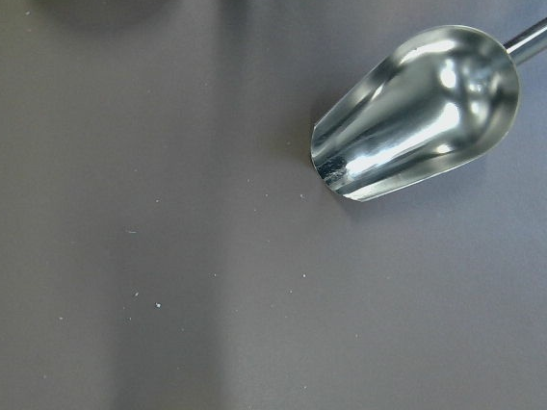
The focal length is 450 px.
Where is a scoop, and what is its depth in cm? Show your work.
Position in the image: (411, 114)
Edges: (407, 40), (461, 165)
Size in pixels = sqrt((461 - 407)^2 + (165 - 40)^2) = 136 px
True size: about 9.7 cm
Depth = focal length * true size / size in pixels = 450 * 9.7 / 136 = 32.1 cm
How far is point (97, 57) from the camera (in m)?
0.36
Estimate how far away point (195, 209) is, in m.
0.35
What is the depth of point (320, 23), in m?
0.35
